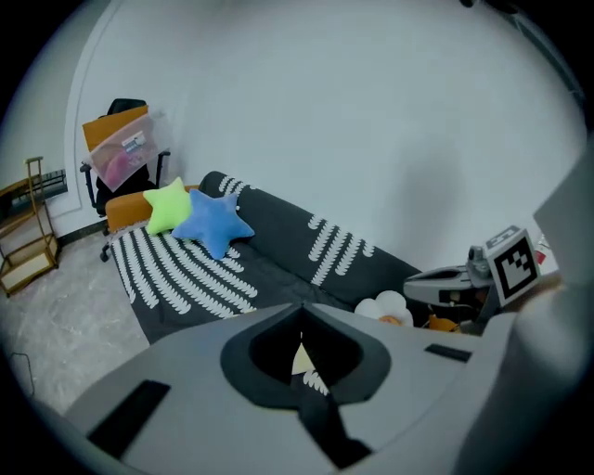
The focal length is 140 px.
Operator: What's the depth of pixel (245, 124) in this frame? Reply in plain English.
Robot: Along the camera's viewing axis, pixel (245, 124) is 64.2 cm out.
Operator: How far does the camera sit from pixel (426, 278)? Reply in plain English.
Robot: Pixel (426, 278) has a depth from the camera of 17.0 cm.
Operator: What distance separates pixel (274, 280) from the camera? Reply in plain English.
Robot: Judging by eye, pixel (274, 280) is 59.1 cm from the camera.
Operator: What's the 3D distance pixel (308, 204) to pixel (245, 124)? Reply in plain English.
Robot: Between pixel (308, 204) and pixel (245, 124), the distance is 60.0 cm.
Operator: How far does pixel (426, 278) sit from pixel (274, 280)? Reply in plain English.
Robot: The Euclidean distance from pixel (274, 280) to pixel (426, 278) measures 53.6 cm.
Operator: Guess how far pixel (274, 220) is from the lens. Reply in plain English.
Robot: The range from the camera to pixel (274, 220) is 66.0 cm.
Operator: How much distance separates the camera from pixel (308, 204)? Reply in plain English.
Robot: The camera is separated from pixel (308, 204) by 65.2 cm.
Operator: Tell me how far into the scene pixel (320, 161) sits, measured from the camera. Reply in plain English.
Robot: The z-distance from the camera to pixel (320, 161) is 56.8 cm.
